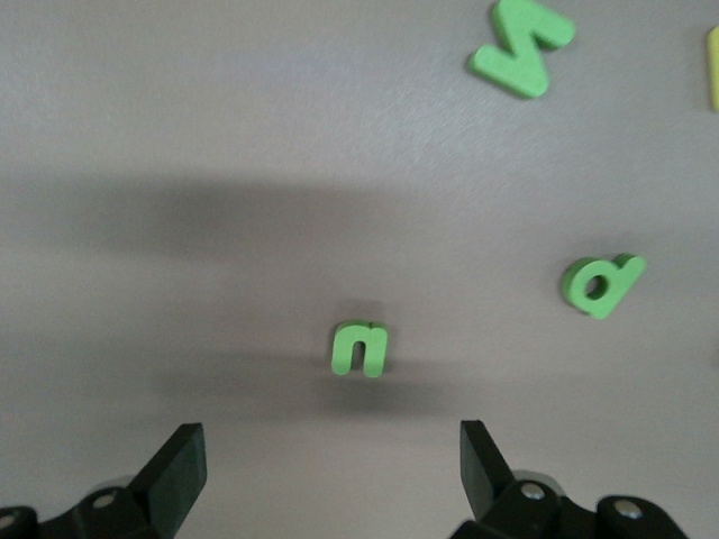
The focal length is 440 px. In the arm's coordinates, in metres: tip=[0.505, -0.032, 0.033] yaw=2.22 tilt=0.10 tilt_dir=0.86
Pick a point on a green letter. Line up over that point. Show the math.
Green letter: at (342, 350)
Spot straight below the gripper: (335, 382)
Gap right in the picture ≈ 0.003 m
Gap up in the picture ≈ 0.019 m
Picture right, in the arm's axes = (cos(yaw), sin(yaw)) = (cos(2.22), sin(2.22)) = (-0.605, 0.797)
Picture up, in the arm's axes = (-sin(yaw), cos(yaw)) = (-0.797, -0.605)
Move = gap right × picture right + gap up × picture up = 0.003 × (-0.605, 0.797) + 0.019 × (-0.797, -0.605) = (-0.017, -0.009) m
New position = tip + move = (0.505, -0.032) + (-0.017, -0.009) = (0.488, -0.041) m
Distance to move = √((-0.017)² + (-0.009)²) = 0.019 m
Lined up before moving (within 0.02 m)? 0.019 < 0.02, so yes
